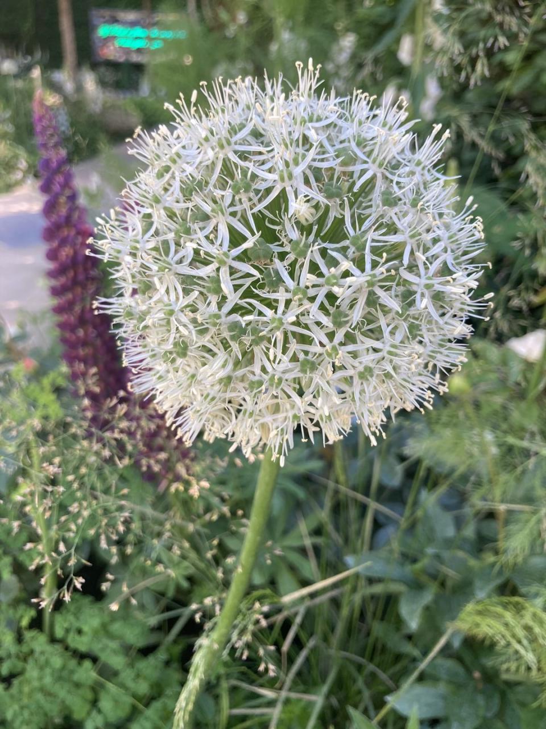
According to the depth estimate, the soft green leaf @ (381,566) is 16.9 in from the camera.
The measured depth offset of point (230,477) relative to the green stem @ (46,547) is 3.8 in.
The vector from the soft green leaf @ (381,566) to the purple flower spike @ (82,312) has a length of 10.1 in.
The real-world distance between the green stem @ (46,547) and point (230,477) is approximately 5.5 in.
